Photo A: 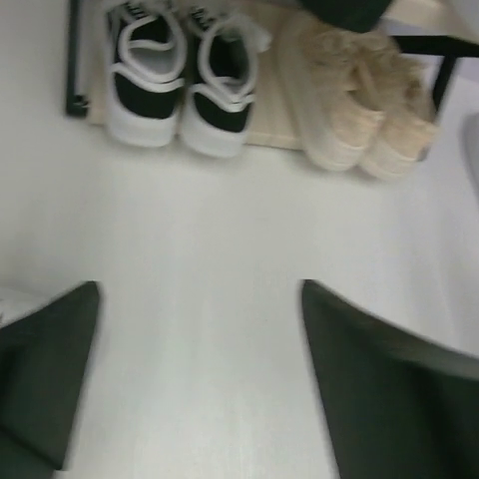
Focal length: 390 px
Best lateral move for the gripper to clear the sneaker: right.
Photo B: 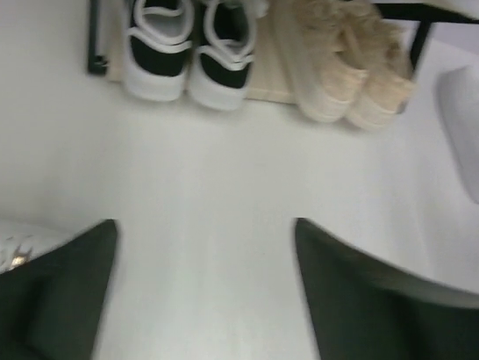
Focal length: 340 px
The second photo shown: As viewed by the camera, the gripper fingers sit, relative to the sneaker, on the right.
